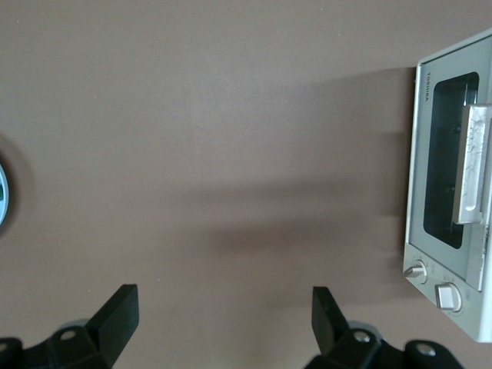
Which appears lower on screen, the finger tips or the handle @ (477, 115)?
the finger tips
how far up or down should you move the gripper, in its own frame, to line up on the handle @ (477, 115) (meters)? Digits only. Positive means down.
-0.107
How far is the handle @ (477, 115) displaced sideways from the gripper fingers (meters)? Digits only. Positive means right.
0.255
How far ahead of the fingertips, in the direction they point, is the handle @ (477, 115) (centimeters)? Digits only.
17.8
